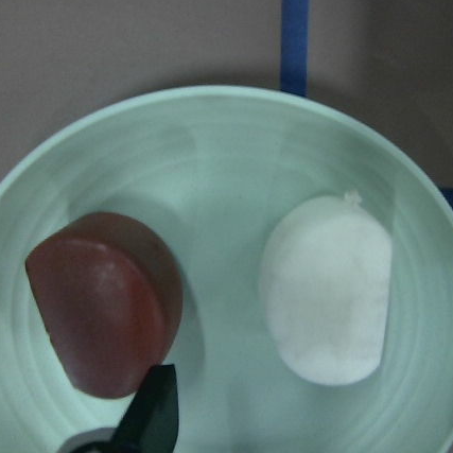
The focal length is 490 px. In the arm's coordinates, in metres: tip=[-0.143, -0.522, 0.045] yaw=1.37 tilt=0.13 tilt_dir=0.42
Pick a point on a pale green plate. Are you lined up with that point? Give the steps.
Pale green plate: at (208, 163)
Going straight down, the gripper lands at: (317, 354)
Error right in the picture ≈ -0.037 m
Error up in the picture ≈ 0.065 m
Picture right, in the arm's axes = (cos(yaw), sin(yaw)) = (cos(1.37), sin(1.37)) = (0.199, 0.980)
Picture up, in the arm's axes = (-sin(yaw), cos(yaw)) = (-0.980, 0.199)
Move = error right * picture right + error up * picture up = -0.037 * (0.199, 0.980) + 0.065 * (-0.980, 0.199) = (-0.071, -0.023) m
New position = tip + move = (-0.143, -0.522) + (-0.071, -0.023) = (-0.214, -0.545) m
Length of the move = sqrt((-0.071)^2 + (-0.023)^2) = 0.075 m
Lined up (within 0.02 m)? 0.075 >= 0.02, so no
